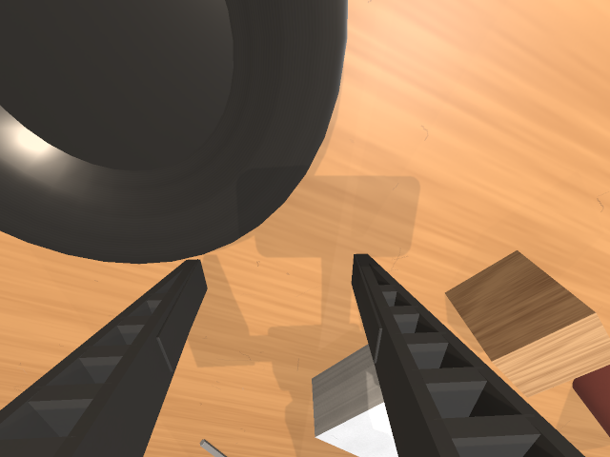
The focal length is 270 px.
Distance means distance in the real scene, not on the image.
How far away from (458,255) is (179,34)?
0.469 ft

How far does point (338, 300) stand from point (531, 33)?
0.13 metres

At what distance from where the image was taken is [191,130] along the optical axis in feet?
0.31

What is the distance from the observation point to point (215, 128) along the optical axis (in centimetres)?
9.4

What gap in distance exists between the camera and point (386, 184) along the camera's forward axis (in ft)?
0.36

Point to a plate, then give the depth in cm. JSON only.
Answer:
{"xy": [159, 119], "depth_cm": 9.2}

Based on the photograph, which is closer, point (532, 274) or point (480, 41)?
point (480, 41)

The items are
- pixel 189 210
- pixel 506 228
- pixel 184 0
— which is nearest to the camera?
pixel 184 0

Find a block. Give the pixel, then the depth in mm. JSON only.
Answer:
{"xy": [353, 407], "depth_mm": 144}

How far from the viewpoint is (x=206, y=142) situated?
96 mm

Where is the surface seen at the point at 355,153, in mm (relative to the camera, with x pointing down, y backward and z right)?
(-29, -104, 19)

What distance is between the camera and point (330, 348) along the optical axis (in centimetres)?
16.4

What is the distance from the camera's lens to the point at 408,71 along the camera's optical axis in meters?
0.09

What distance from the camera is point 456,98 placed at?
9.6 centimetres

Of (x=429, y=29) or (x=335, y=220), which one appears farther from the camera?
(x=335, y=220)

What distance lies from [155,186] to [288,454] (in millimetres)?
255

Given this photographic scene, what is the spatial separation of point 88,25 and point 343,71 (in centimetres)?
7.8

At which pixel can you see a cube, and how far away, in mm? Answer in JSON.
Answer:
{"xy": [531, 325], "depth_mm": 108}

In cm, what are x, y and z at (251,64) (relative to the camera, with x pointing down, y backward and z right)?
(-5.0, -8.2, -1.7)

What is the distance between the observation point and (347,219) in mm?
119
